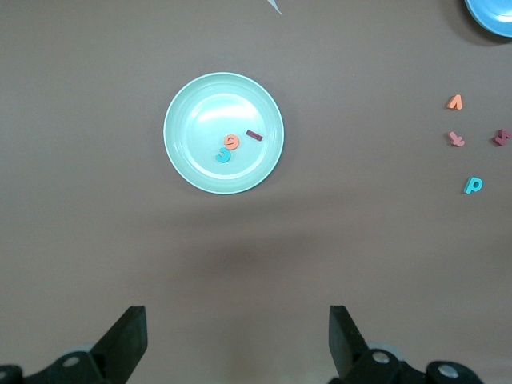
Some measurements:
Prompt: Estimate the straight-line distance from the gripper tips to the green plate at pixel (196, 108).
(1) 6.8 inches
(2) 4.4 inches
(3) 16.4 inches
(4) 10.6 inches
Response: (3) 16.4 inches

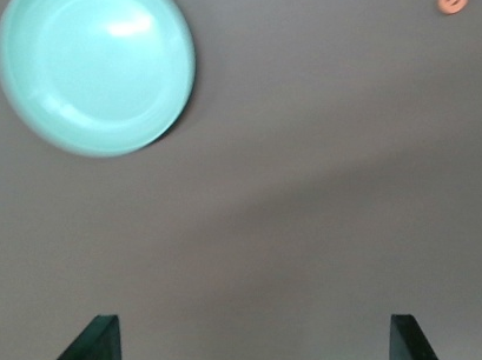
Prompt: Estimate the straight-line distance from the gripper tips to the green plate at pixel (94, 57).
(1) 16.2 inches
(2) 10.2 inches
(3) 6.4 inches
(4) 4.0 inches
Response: (1) 16.2 inches

